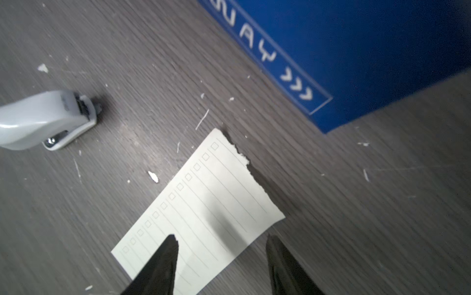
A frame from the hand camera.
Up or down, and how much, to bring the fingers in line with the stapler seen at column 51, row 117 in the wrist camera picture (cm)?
up: 5.7 centimetres
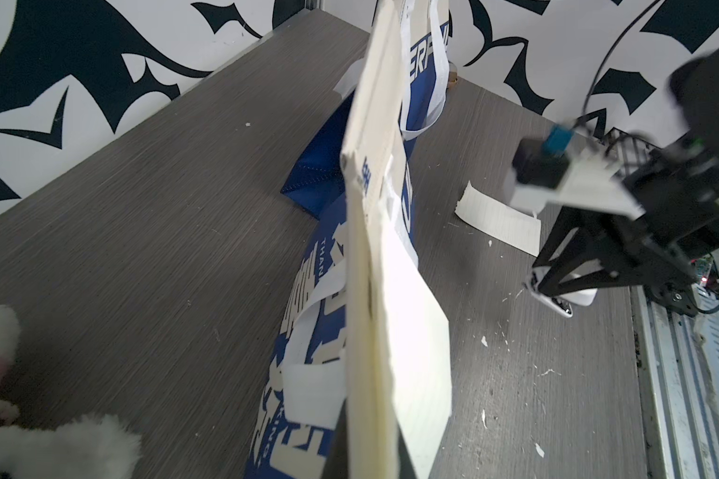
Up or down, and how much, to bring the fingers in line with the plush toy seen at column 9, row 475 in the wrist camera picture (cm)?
down: 10.2 centimetres
